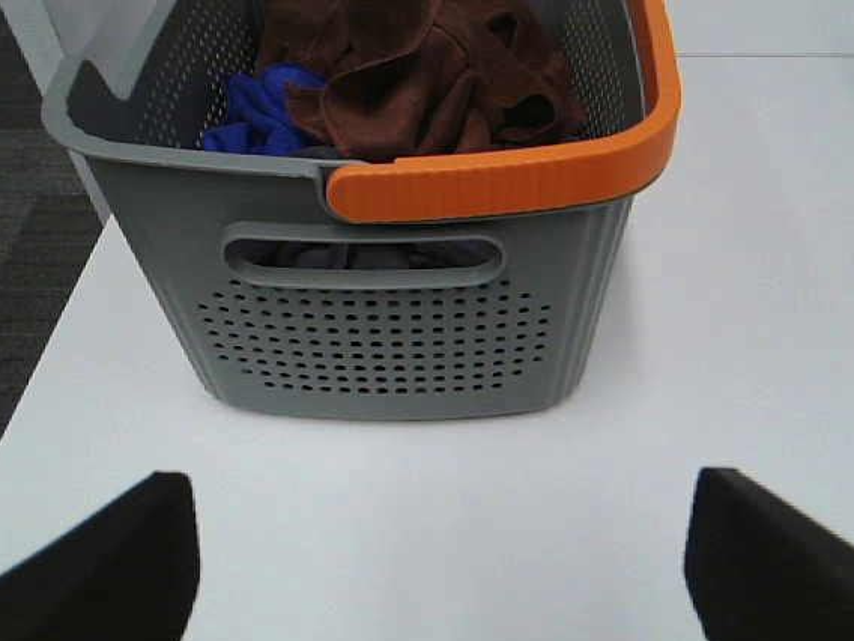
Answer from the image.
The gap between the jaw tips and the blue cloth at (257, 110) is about 41.9cm.
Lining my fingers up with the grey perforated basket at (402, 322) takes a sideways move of 1.6cm left.
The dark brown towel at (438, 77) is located 35.0cm from the end effector's fingertips.
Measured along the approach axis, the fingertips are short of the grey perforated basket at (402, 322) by 23.0cm.
